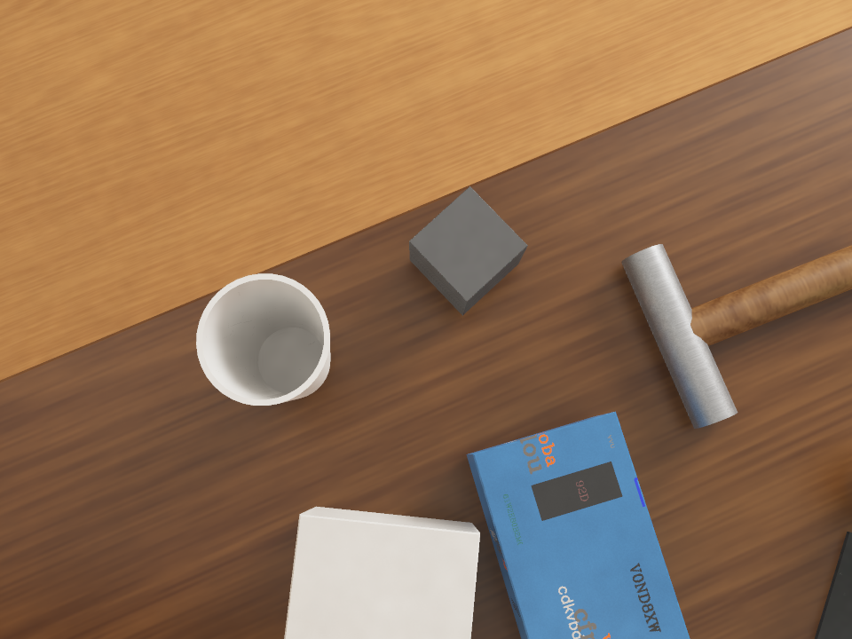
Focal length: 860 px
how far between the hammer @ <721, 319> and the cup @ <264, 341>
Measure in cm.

approx. 27.6 cm

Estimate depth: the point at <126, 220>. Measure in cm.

approx. 131.6 cm

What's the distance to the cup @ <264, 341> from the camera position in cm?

approx. 52.6 cm

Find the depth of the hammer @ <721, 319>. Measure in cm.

approx. 50.9 cm

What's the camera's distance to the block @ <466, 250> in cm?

approx. 49.1 cm

